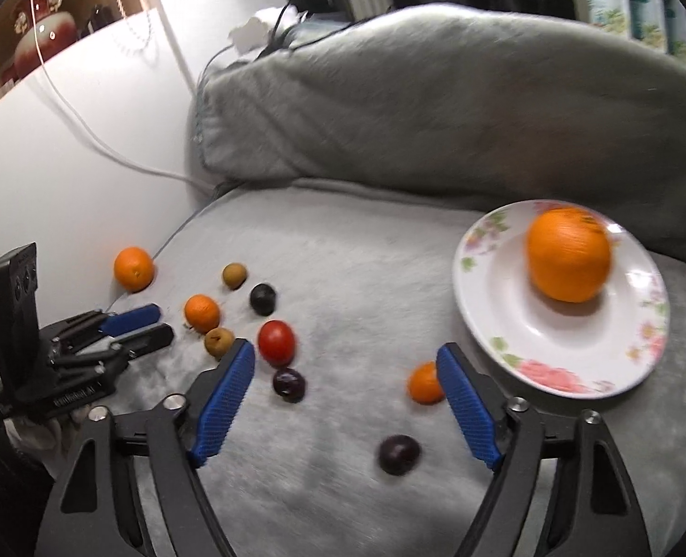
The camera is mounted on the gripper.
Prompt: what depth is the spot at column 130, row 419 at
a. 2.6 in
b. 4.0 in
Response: a.

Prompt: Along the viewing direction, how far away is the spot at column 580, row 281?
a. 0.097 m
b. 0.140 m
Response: b.

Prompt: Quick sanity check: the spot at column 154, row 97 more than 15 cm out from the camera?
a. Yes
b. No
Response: a.

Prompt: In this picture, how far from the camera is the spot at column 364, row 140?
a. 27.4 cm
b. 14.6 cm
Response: a.

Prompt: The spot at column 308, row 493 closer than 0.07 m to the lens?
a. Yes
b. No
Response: b.

